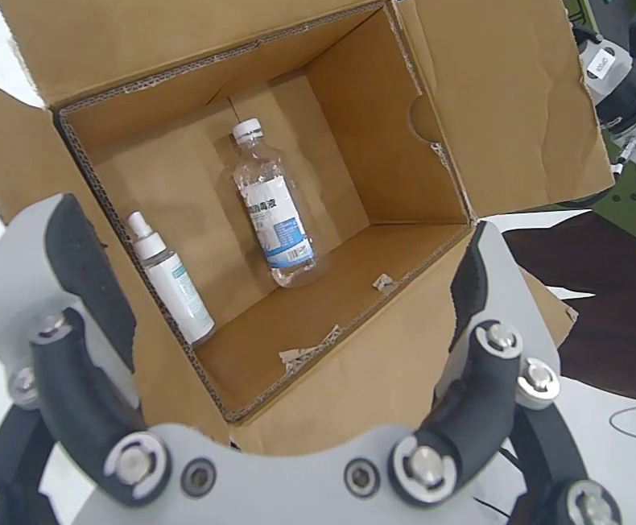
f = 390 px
What's the camera's distance to the spot at (81, 359)?
(A) 5.0 in
(B) 3.0 in

B

How far off is the spot at (520, 164) from whoever took this picture?
(A) 14.1 in
(B) 22.6 in

A

Measure the straight-line distance from the spot at (477, 85) to the spot at (520, 164).
(A) 1.5 in
(B) 14.6 in
(C) 3.3 in
(D) 6.9 in

C

Please report the distance between the lens and the spot at (346, 344).
(A) 7.2 in
(B) 12.3 in

B

What's the distance from my viewpoint to the spot at (477, 85)?
(A) 13.3 in
(B) 9.1 in

A

how far away is the spot at (311, 51) from the camera in this shot
(A) 7.2 in
(B) 10.3 in
(C) 14.9 in

C

If I'm looking through this camera, how far away is the spot at (371, 48)?
(A) 6.6 in
(B) 30.9 in
(C) 3.1 in
(D) 14.3 in

D

Need depth of the spot at (125, 188) from the camera.
(A) 3.5 in
(B) 1.7 in
(C) 14.1 in
(D) 7.0 in

C

